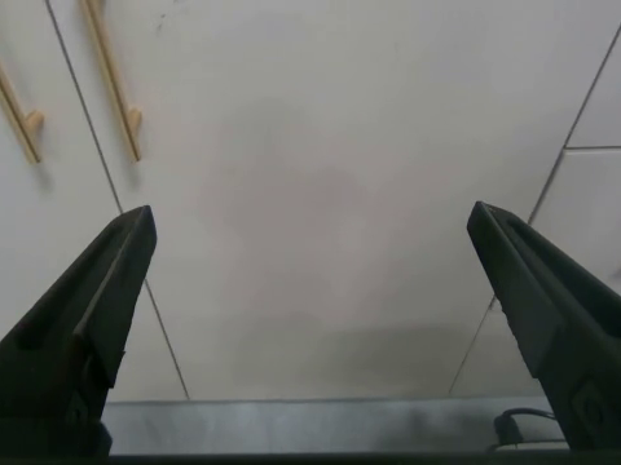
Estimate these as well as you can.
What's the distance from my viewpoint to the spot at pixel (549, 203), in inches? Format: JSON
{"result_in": 16.1}

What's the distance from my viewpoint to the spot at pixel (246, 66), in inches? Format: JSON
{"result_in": 11.5}

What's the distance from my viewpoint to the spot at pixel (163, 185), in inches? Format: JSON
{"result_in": 14.1}

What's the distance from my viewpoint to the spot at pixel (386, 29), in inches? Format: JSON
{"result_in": 11.3}

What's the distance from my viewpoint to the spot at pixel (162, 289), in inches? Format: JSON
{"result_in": 17.9}

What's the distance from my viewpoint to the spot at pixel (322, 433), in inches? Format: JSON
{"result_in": 29.1}

